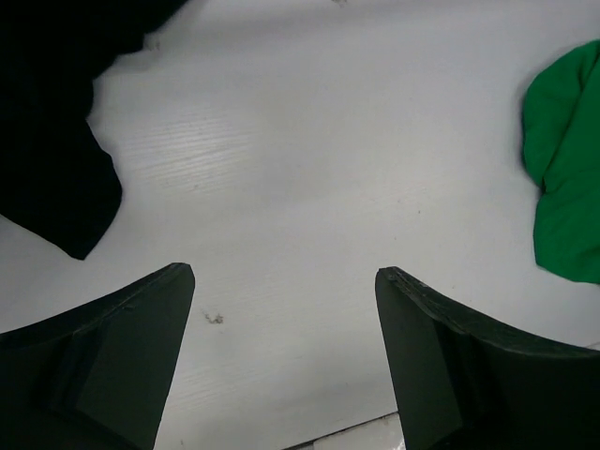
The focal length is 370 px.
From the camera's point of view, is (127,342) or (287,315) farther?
(287,315)

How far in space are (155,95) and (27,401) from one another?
342mm

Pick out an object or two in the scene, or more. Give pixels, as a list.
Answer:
- black garment (47,121)

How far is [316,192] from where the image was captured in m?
0.371

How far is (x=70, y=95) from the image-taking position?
0.308 m

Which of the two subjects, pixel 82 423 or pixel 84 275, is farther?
pixel 84 275

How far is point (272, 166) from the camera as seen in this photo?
36.5 cm

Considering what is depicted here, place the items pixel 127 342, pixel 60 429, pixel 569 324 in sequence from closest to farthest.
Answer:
pixel 60 429 → pixel 127 342 → pixel 569 324

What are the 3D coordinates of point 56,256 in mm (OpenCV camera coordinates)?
(-218, 23, 330)

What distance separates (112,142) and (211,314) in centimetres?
18.7

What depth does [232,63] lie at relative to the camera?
0.363 metres

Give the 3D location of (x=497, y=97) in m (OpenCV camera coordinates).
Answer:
(0.227, -0.151, 0.410)

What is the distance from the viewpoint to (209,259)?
13.83 inches

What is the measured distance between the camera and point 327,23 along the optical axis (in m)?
0.382

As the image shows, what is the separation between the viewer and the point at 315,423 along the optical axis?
0.359 metres

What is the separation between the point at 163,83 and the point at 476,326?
358 mm

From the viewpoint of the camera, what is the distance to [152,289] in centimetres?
11.1

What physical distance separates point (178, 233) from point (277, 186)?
0.106 meters
